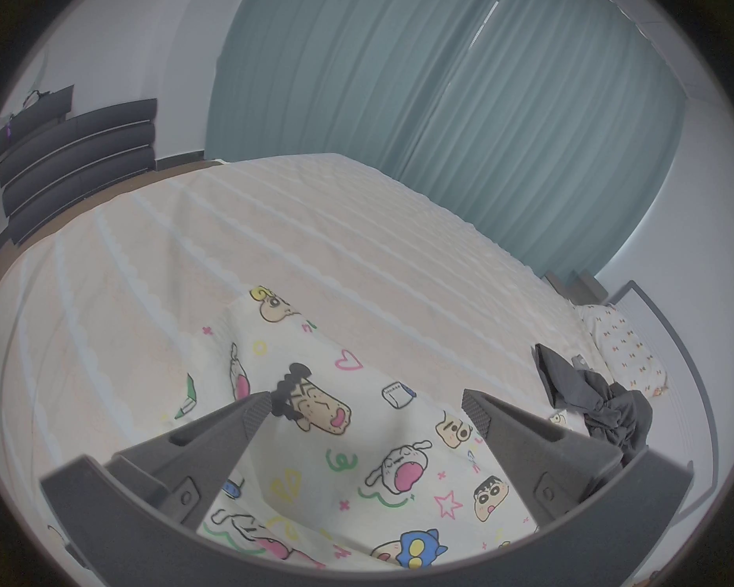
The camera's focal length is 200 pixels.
what depth is the surface at <395, 315> at
Report lengths in mm.

253 millimeters

what depth is the surface at <420, 330> at
Report lengths in mm.

252 millimeters

what depth is the surface at <267, 469> at
Report lengths in mm.

93 millimeters

